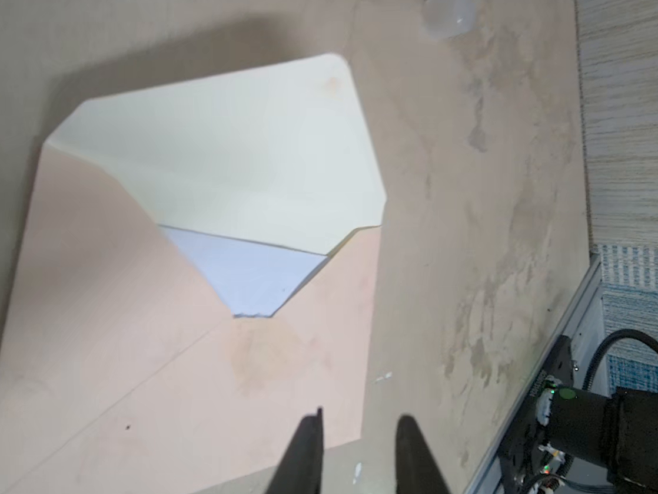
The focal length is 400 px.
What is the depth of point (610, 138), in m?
0.589
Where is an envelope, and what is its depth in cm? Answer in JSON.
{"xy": [190, 304], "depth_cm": 15.2}
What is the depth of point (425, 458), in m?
0.077
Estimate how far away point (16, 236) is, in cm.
11.5
